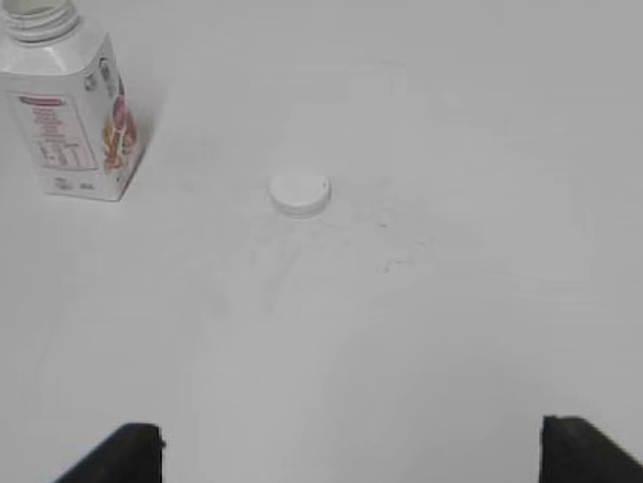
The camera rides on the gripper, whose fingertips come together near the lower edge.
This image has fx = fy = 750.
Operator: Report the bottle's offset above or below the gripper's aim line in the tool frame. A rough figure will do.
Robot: up: 0.03 m
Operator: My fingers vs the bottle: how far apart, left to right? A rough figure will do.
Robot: left: 0.16 m
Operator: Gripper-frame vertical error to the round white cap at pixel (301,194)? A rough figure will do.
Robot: down: 0.06 m
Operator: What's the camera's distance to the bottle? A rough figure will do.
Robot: ~0.41 m
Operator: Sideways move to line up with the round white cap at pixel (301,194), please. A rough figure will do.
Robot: left: 0.03 m
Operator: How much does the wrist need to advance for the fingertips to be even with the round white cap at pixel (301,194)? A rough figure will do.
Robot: ~0.38 m
